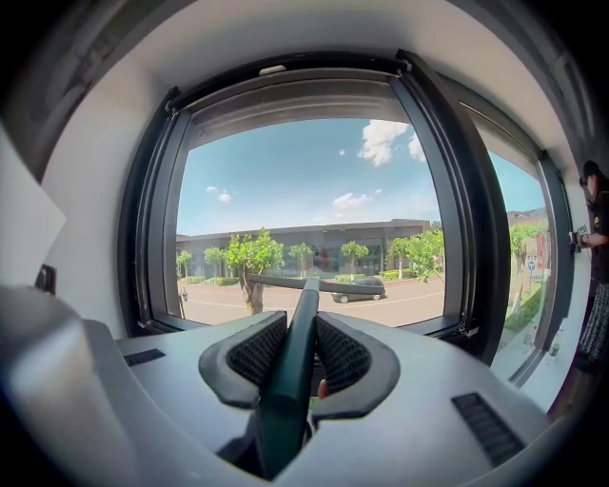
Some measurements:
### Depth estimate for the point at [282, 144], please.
about 13.7 inches

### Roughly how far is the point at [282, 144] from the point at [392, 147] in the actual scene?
about 11.9 inches

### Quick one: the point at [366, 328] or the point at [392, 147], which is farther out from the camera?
the point at [392, 147]

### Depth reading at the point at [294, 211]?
about 13.2 inches

